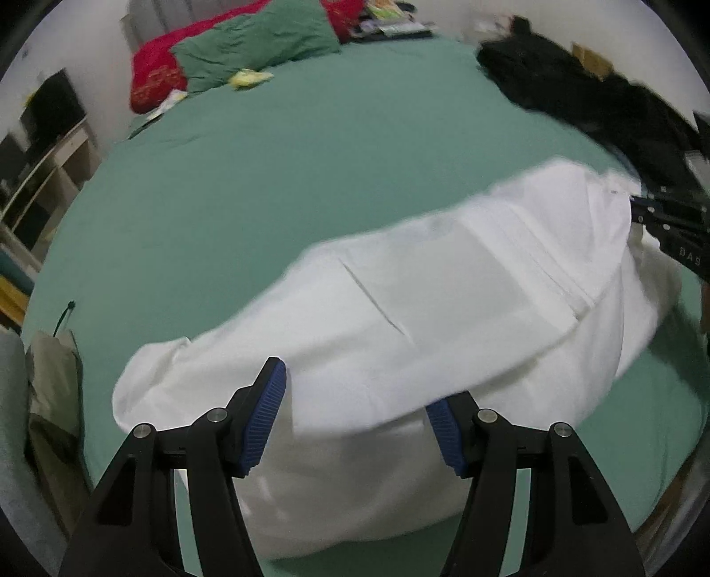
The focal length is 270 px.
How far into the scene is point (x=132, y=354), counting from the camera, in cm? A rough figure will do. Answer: 20
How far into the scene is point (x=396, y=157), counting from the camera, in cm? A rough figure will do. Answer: 28
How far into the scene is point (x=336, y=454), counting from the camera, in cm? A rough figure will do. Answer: 12
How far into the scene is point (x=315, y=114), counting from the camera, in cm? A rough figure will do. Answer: 38
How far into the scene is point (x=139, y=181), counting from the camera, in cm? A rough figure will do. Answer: 39
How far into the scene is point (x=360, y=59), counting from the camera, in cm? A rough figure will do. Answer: 57
